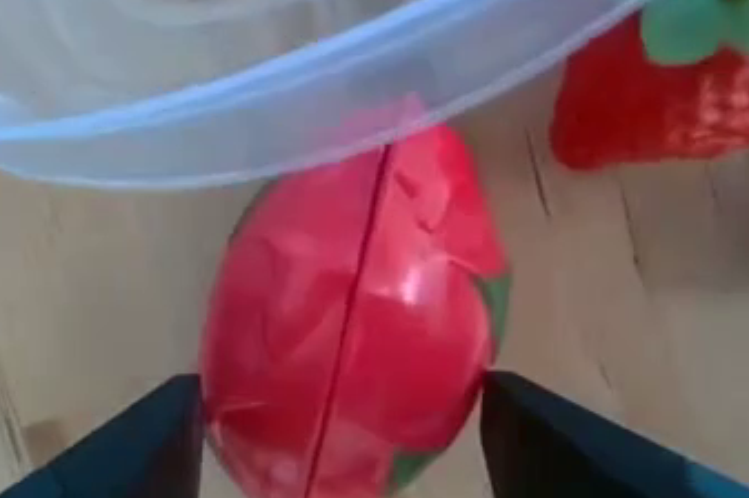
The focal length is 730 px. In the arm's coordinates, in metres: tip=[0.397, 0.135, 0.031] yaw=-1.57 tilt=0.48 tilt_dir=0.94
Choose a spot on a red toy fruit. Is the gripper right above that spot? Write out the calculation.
Red toy fruit: at (350, 332)
Spot straight below the gripper: (344, 406)
Gap right in the image ≈ 0.005 m
Gap up in the image ≈ 0.013 m
Image right, in the arm's axes = (cos(yaw), sin(yaw)) = (cos(-1.57), sin(-1.57)) = (0.001, -1.000)
Image up, in the arm's axes = (-sin(yaw), cos(yaw)) = (1.000, 0.001)
Move = gap right × image right + gap up × image up = 0.005 × (0.001, -1.000) + 0.013 × (1.000, 0.001) = (0.013, -0.005) m
Goal = tip + move = (0.397, 0.135) + (0.013, -0.005) = (0.410, 0.130) m
Distance to move = √(0.013² + (-0.005)²) = 0.014 m
Lined up (within 0.02 m)? 0.014 < 0.02, so yes
